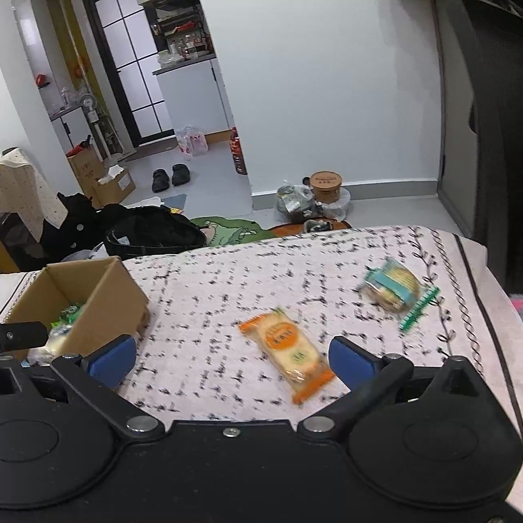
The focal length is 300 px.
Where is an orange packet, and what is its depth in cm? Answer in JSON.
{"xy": [280, 338], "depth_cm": 27.1}
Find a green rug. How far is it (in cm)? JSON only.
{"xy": [222, 231], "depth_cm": 134.7}
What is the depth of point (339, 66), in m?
0.937
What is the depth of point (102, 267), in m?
0.349
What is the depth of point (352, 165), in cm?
121.6
